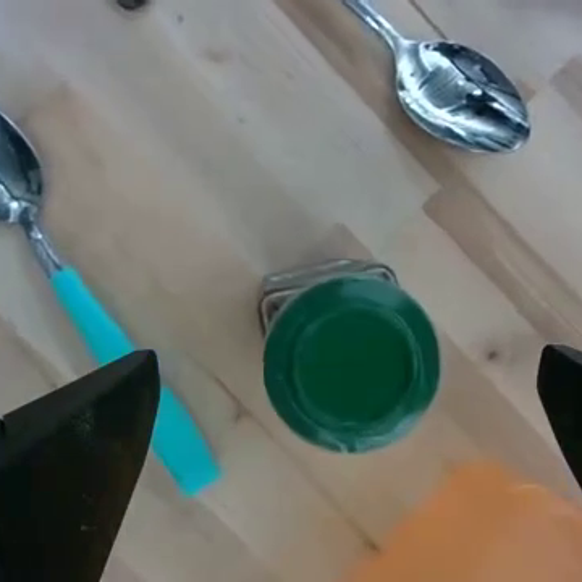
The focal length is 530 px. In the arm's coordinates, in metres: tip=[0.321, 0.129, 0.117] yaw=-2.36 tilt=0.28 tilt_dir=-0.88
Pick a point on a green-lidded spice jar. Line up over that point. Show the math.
Green-lidded spice jar: pixel (351, 362)
Spot straight below the gripper: (353, 356)
Error right in the picture ≈ -0.001 m
Error up in the picture ≈ -0.002 m
Picture right, in the arm's axes = (cos(yaw), sin(yaw)) = (cos(-2.36), sin(-2.36)) = (-0.710, -0.704)
Picture up, in the arm's axes = (-sin(yaw), cos(yaw)) = (0.704, -0.710)
Move = error right × picture right + error up × picture up = -0.001 × (-0.710, -0.704) + (-0.002) × (0.704, -0.710) = (-0.001, 0.002) m
Goal = tip + move = (0.321, 0.129) + (-0.001, 0.002) = (0.320, 0.131) m
Distance to move = √((-0.001)² + 0.002²) = 0.002 m
Lined up to begin with (within 0.02 m)? 0.002 < 0.02, so yes
